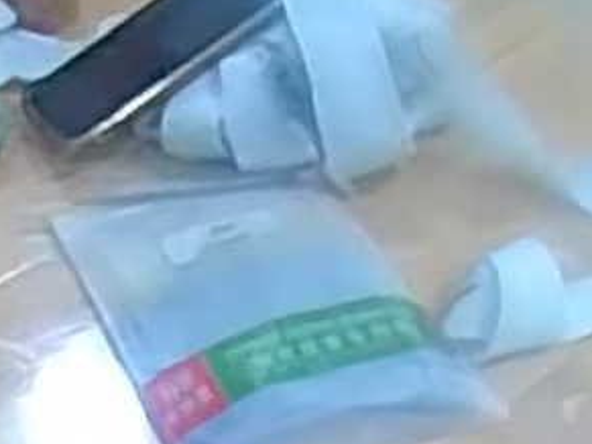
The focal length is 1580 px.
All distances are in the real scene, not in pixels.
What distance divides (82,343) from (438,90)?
0.635ft

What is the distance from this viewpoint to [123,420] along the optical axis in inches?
22.22

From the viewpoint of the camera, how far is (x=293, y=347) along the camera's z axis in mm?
574

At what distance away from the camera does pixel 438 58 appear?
69.0cm

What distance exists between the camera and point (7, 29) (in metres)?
0.759

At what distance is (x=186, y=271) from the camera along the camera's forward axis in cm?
61.9

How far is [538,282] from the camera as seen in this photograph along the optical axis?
0.615 meters

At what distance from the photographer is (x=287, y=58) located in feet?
2.200

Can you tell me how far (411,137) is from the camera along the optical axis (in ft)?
2.238

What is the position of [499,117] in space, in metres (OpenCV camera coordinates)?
(0.085, -0.044, 0.688)

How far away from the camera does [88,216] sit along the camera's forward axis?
65.7cm

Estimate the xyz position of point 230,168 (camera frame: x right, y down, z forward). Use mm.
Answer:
(-28, -23, 673)

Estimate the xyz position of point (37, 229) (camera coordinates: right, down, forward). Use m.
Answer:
(-0.108, 0.003, 0.659)
